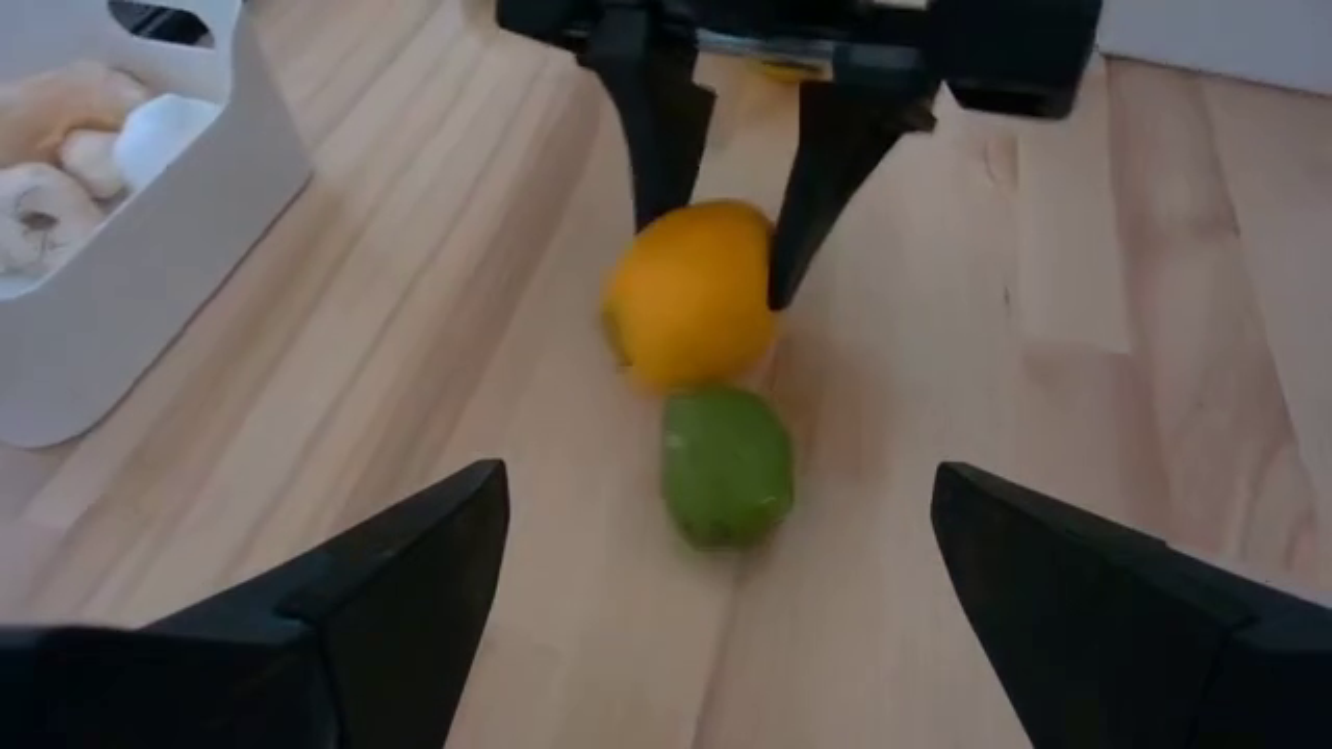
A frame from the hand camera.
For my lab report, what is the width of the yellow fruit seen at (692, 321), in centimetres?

5.4

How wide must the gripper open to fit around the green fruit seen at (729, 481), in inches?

1.5

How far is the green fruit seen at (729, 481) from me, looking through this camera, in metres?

0.198

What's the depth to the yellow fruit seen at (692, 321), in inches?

8.6

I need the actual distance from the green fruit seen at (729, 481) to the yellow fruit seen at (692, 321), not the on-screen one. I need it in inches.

2.1

